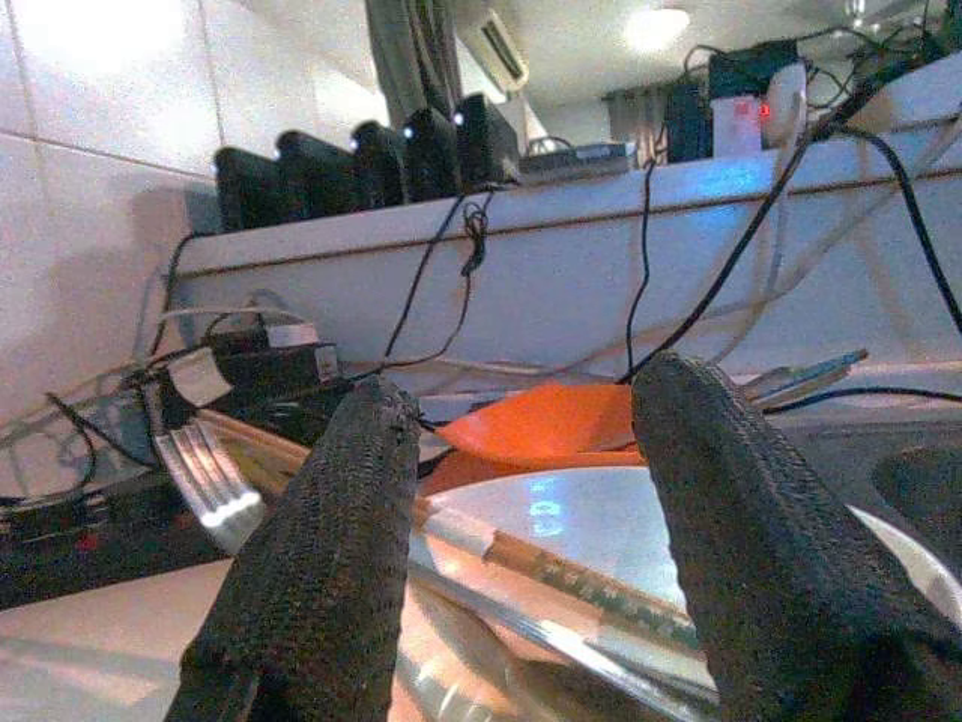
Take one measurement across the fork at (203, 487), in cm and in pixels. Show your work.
Actual size ~ 1.9 cm
Endpoints: (186, 501), (235, 464)
Size in the image = sqrt((235 - 186)**2 + (501 - 464)**2) = 61 px
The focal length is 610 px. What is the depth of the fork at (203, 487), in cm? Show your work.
Depth = focal length * actual size / size in the image = 610 * 1.9 / 61 = 19.0 cm
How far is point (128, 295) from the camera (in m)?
0.68
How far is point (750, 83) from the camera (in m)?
0.58
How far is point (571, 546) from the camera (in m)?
0.24
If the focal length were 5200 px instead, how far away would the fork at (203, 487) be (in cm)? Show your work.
Depth = focal length * actual size / size in the image = 5200 * 1.9 / 61 = 162.0 cm
